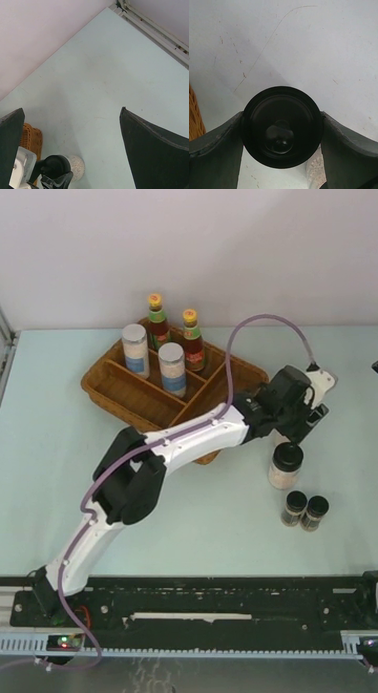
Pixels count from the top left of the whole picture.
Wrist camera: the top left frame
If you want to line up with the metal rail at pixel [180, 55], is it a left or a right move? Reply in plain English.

Pretty sure it's right.

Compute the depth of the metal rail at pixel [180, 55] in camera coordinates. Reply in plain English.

43.9 cm.

